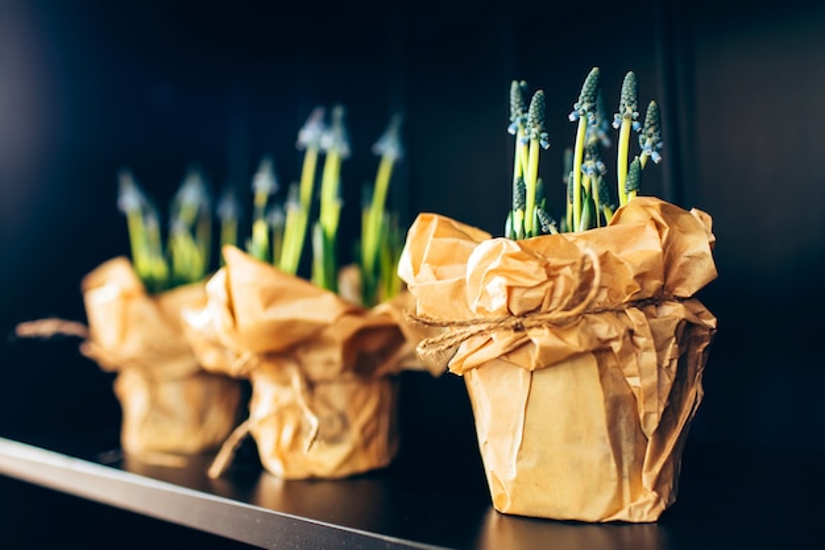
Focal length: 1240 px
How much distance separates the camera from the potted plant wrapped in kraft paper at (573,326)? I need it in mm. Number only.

542

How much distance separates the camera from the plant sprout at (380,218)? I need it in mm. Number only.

754

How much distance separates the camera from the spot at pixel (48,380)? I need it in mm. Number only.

897

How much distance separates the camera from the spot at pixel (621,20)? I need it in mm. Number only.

700

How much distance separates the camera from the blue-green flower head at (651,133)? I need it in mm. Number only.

575

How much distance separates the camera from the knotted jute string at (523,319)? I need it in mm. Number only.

547

